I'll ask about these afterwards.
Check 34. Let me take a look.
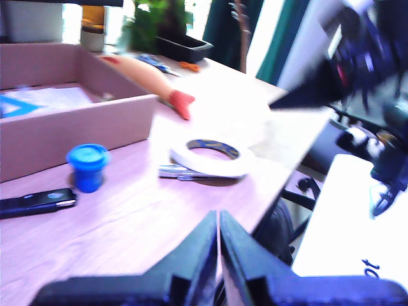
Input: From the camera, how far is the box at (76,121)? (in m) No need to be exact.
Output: 0.31 metres
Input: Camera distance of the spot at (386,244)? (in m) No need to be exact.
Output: 0.35 metres
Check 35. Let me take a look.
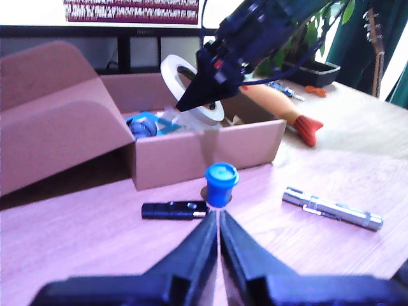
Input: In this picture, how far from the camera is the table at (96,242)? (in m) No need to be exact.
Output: 0.27 metres
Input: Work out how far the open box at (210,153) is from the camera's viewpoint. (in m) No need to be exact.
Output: 0.35 metres
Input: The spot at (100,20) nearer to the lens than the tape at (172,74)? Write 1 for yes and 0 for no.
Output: 0
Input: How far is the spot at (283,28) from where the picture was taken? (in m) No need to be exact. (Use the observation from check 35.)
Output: 0.29 metres
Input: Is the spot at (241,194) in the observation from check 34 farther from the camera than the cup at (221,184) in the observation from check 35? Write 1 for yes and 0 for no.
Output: 1
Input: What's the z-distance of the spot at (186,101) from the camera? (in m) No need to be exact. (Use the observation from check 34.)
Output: 0.51 metres
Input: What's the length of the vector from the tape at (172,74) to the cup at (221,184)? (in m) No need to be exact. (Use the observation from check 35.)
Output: 0.16 metres
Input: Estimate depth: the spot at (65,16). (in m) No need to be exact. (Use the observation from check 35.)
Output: 0.45 metres
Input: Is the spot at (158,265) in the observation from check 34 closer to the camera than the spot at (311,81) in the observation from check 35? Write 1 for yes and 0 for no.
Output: 1
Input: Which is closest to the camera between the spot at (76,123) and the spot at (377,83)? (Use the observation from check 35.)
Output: the spot at (76,123)
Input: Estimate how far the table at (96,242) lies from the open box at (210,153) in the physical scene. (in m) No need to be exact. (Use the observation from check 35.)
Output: 0.16 metres
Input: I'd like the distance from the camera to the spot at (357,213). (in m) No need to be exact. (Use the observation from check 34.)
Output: 0.39 metres
